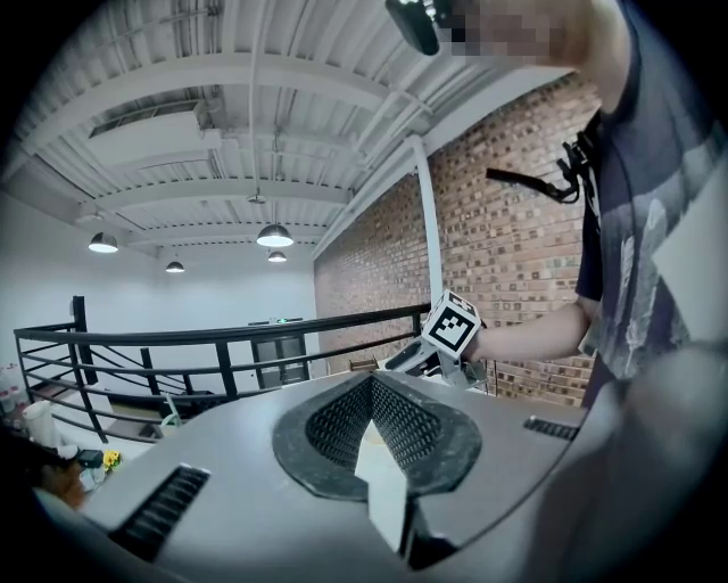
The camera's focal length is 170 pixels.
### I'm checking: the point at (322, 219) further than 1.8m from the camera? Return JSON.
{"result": true}

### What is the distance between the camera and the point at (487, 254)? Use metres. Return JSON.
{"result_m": 1.03}

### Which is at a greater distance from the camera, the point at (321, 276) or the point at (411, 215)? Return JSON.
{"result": "point at (321, 276)"}

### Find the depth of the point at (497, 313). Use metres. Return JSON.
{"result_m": 0.99}

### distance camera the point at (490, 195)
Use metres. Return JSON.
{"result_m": 0.94}

